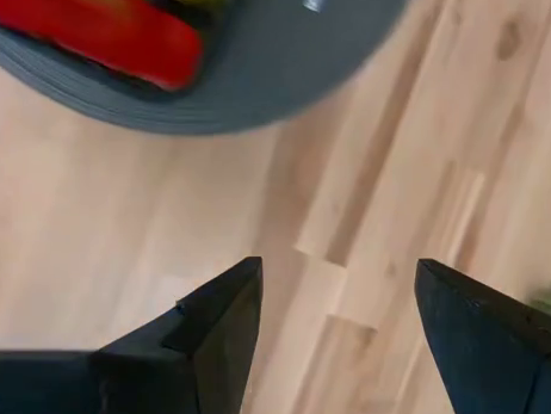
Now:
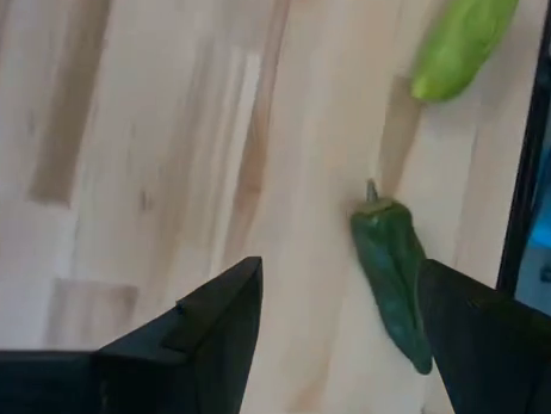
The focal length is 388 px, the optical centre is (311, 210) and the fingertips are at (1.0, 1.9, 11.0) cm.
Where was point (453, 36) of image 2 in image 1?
out of view
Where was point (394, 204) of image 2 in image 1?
out of view
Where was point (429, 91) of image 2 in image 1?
out of view
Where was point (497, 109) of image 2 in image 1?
out of view
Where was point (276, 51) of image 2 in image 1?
[496, 171]
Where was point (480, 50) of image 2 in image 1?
out of view
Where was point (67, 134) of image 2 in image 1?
[354, 219]
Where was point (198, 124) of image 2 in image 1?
[435, 218]
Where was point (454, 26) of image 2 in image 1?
out of view
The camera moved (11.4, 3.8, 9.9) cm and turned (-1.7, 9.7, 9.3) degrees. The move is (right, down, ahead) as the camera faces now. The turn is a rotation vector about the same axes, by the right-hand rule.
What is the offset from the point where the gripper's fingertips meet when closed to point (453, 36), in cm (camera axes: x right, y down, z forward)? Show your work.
Same point in image 1: out of view, so can't triangulate
Depth by eye ≈ 24.9 cm
Right of the camera ≈ 9.2 cm
Down from the camera ≈ -11.3 cm
From the fingertips = (right, down, depth) - fingertips = (9.2, -11.3, 24.9) - (1.0, 1.9, 11.0) = (8.2, -13.2, 13.9) cm
Between the fingers? no
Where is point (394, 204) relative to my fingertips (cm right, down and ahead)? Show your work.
Same point in image 1: out of view, so can't triangulate
Depth by eye ≈ 24.6 cm
Right of the camera = (x - centre x) · depth / focal length = (394 - 311) · 24.6 / 388 = 5.3 cm
Down from the camera = (y - centre y) · depth / focal length = (204 - 210) · 24.6 / 388 = -0.4 cm
From the fingertips = (right, down, depth) - fingertips = (5.3, -0.4, 24.6) - (1.0, 1.9, 11.0) = (4.3, -2.3, 13.6) cm
Between the fingers? no
